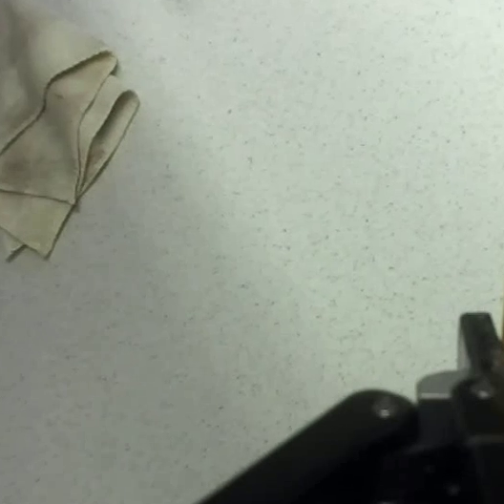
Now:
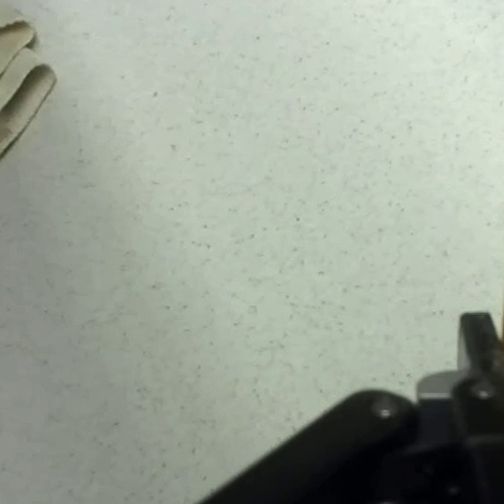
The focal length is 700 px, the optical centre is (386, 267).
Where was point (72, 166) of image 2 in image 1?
[161, 181]
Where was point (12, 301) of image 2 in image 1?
[121, 304]
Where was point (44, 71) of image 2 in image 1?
[129, 95]
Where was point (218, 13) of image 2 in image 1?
[280, 33]
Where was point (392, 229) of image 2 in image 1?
[453, 225]
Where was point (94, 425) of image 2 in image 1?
[202, 409]
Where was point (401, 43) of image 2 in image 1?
[451, 52]
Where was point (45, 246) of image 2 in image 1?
[144, 254]
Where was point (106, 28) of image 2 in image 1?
[180, 52]
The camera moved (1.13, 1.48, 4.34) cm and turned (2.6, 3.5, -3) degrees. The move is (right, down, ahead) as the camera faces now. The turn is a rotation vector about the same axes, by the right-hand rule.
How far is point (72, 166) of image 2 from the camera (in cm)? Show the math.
In image 1: (161, 181)
Lens distortion: small
With the camera's turn undone = (161, 181) rotated by (-2.6, -3.5, 3) degrees = (118, 199)
Shift in x = 118 - 72 = 46 px
Pixels from centre = 118 - 386 = -268 px
Depth = (focal length * move right - pixels from centre * move ahead) / shift = (700 * 1.13 - (-268) * 4.34) / 46 = (791 - (-1163.12)) / 46 = 1954.12 / 46 = 42.5 cm
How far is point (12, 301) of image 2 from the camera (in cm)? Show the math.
In image 1: (121, 304)
Lens distortion: small
With the camera's turn undone = (121, 304) rotated by (-2.6, -3.5, 3) degrees = (68, 322)
Shift in x = 68 - 12 = 56 px
Pixels from centre = 68 - 386 = -318 px
Depth = (focal length * move right - pixels from centre * move ahead) / shift = (700 * 1.13 - (-318) * 4.34) / 56 = (791 - (-1380.12)) / 56 = 2171.12 / 56 = 38.8 cm
